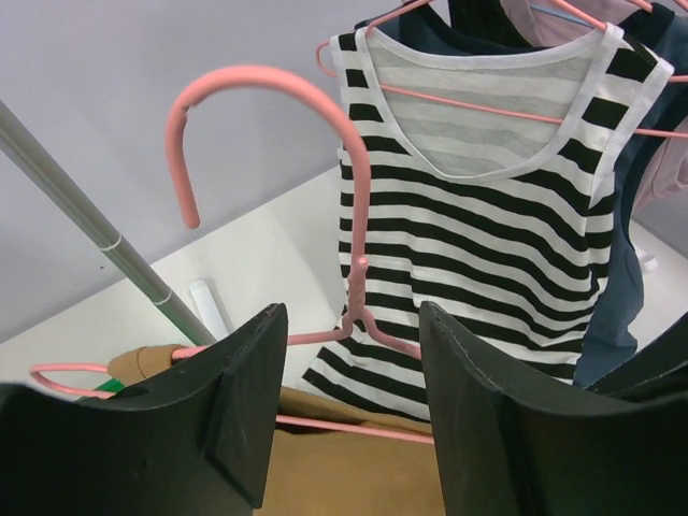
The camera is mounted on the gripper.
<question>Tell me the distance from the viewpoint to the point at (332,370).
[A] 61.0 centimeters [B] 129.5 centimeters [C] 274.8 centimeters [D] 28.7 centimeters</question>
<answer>A</answer>
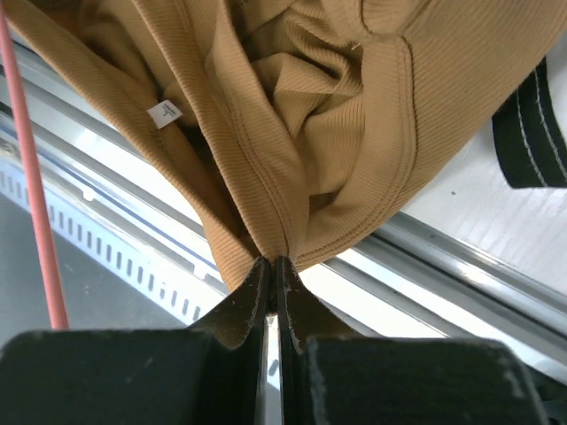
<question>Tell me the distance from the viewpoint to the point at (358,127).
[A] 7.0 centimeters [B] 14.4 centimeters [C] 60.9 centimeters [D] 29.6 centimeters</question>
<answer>B</answer>
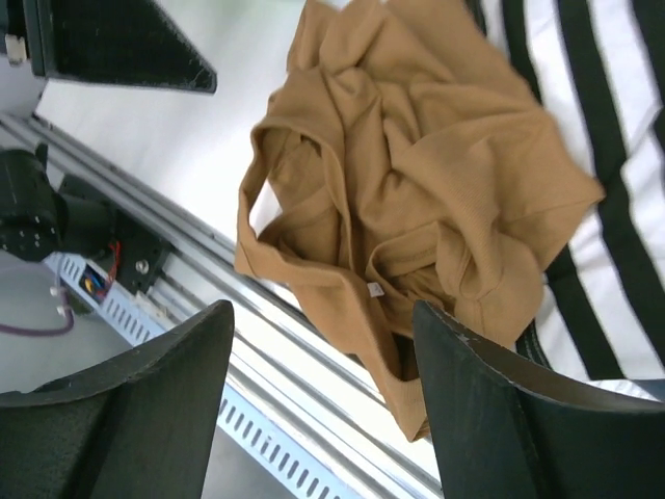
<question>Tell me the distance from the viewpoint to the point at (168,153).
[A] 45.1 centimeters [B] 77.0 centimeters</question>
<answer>A</answer>
